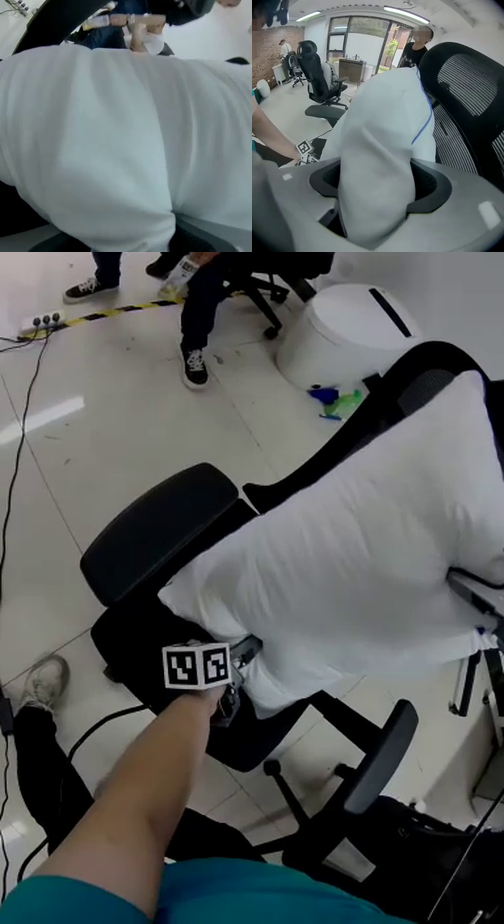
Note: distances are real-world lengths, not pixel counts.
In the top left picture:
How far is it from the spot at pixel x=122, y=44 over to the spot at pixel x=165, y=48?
approximately 2 feet
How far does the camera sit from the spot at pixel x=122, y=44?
approximately 4 feet
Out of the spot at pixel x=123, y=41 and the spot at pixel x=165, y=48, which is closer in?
the spot at pixel x=123, y=41
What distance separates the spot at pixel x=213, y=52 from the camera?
approximately 5 feet
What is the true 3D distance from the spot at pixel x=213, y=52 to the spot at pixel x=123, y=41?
approximately 5 feet
